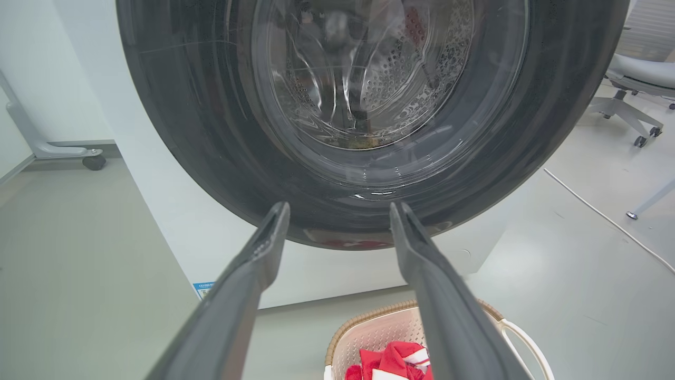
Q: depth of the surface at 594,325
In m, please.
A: 0.619 m.
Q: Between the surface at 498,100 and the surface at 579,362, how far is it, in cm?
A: 63.3 cm.
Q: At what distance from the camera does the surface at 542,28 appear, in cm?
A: 26.9 cm.
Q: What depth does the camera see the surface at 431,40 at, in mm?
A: 313 mm.
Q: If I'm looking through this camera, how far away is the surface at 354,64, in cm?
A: 31.8 cm.
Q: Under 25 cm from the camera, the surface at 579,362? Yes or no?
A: No.
